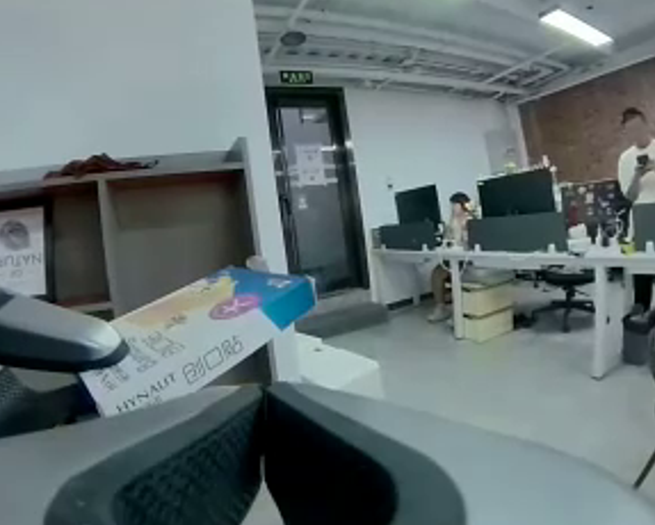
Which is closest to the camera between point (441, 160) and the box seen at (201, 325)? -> the box seen at (201, 325)
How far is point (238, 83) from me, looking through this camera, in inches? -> 27 inches
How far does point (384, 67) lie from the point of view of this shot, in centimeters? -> 378 centimeters
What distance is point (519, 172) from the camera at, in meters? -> 2.33 meters
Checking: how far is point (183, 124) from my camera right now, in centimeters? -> 65 centimeters
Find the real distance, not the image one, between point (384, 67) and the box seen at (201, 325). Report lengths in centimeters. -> 438 centimeters
